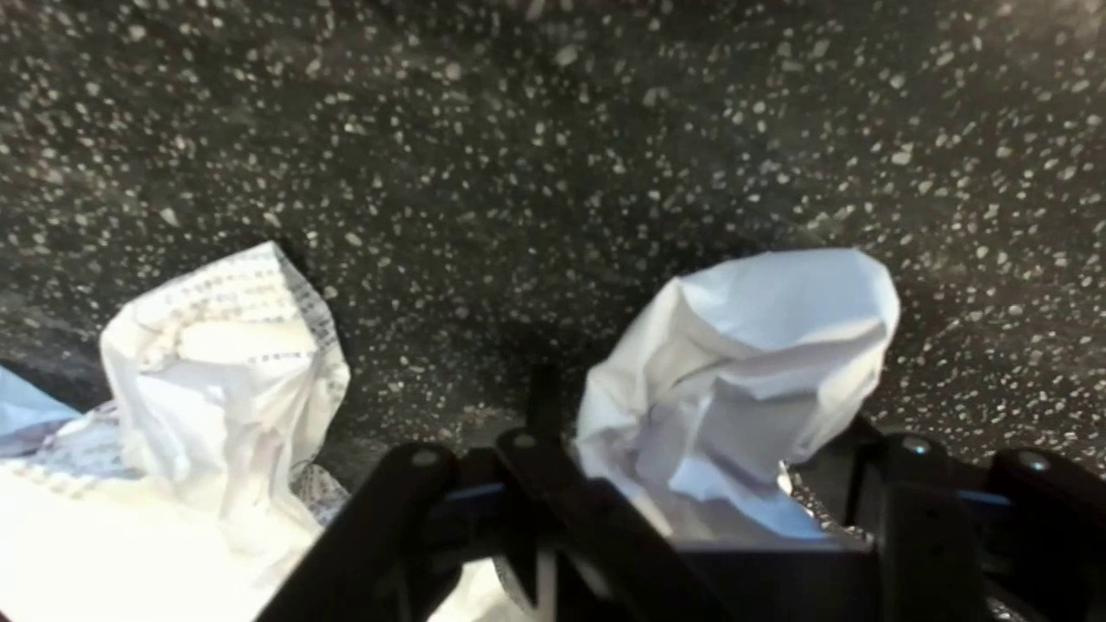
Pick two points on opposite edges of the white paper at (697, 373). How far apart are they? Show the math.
Real size ≈ 5.0 cm
Endpoints: (616, 346), (847, 424)
Size in pixels = √((847 − 616)² + (424 − 346)²) = 244 px
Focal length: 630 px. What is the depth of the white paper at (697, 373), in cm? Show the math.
Distance = focal length × real size / size in pixels = 630 × 5.0 / 244 = 12.9 cm
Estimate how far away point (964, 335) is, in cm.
15.0
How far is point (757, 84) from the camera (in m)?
0.119
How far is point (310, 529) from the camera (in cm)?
17.2
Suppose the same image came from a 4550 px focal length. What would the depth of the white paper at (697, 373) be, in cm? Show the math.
Distance = focal length × real size / size in pixels = 4550 × 5.0 / 244 = 93.2 cm
